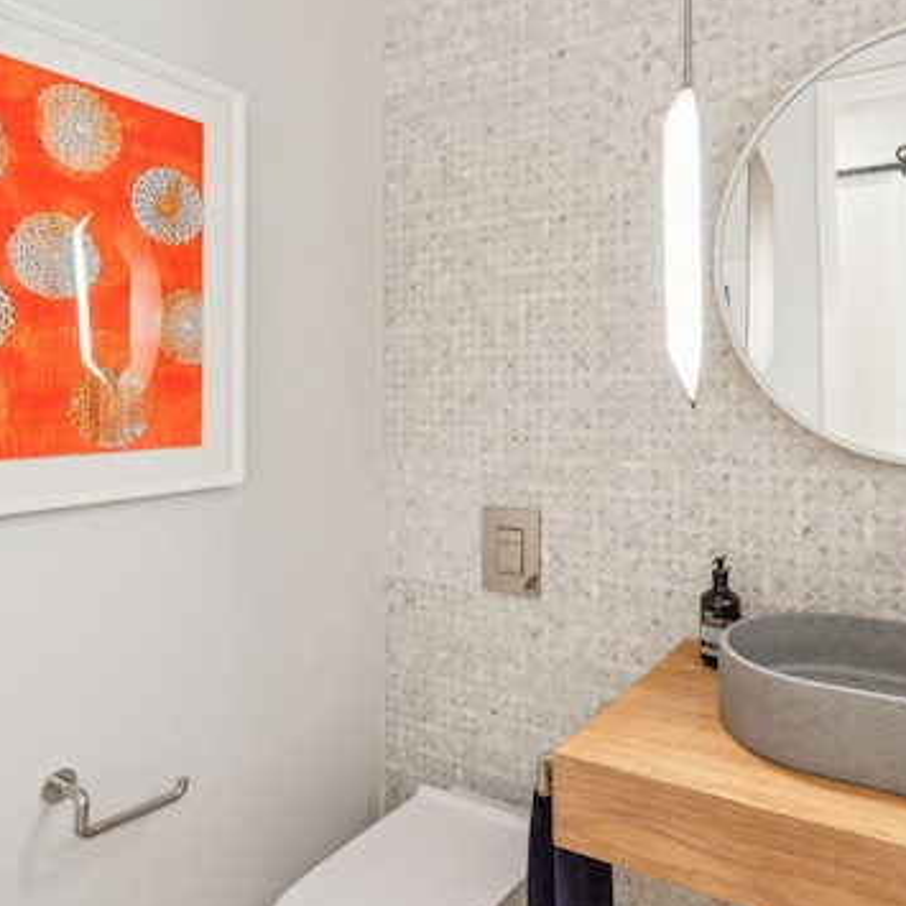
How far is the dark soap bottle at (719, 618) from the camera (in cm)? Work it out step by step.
Edges: (716, 556), (716, 666)
True span ≈ 17.6 cm
Span in the image = 666 − 556 = 110 px
Focal length ≈ 790 px
Distance = focal length × true span / span in the image = 790 × 17.6 / 110 = 126.4 cm
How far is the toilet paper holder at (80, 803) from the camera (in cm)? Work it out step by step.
Edges: (40, 787), (184, 798)
True span ≈ 20.3 cm
Span in the image = √((184 − 40)² + (798 − 787)²) = 144 px
Distance = focal length × true span / span in the image = 790 × 20.3 / 144 = 111.4 cm
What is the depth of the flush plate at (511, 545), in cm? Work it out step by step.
Edges: (511, 506), (511, 595)
True span ≈ 17.4 cm
Span in the image = 595 − 506 = 89 px
Distance = focal length × true span / span in the image = 790 × 17.4 / 89 = 154.4 cm
